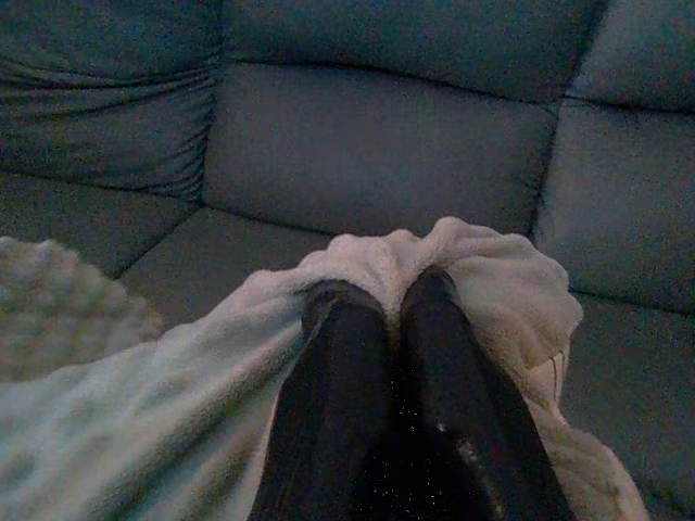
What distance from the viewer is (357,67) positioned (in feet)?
2.049

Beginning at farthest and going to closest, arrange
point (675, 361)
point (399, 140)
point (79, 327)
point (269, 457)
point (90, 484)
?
point (399, 140) → point (675, 361) → point (79, 327) → point (90, 484) → point (269, 457)

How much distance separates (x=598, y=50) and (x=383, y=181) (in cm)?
31.7

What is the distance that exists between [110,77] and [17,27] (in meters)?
0.124

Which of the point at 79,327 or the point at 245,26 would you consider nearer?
the point at 79,327

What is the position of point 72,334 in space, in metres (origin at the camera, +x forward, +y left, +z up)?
(0.163, 0.104, -0.030)

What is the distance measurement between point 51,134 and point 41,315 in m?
0.632

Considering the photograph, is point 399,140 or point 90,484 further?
point 399,140

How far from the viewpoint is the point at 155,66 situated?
2.109 ft

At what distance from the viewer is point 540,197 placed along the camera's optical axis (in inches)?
23.99

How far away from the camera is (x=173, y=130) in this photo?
0.671 m

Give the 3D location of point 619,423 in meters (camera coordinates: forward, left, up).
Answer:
(0.423, -0.265, -0.165)

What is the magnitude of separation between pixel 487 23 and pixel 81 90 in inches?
22.76

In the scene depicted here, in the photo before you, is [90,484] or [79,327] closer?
[90,484]

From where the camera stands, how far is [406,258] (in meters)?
0.104

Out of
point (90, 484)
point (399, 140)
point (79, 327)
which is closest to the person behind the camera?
point (90, 484)

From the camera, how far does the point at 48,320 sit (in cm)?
16.3

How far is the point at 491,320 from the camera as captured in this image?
0.339ft

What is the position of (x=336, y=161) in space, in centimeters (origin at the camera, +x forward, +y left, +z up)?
(63.0, 1.7, 13.6)

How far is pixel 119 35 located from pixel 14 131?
0.226 meters

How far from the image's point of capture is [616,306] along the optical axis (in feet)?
1.886

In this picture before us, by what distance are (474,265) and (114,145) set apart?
2.281ft

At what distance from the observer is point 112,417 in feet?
0.328
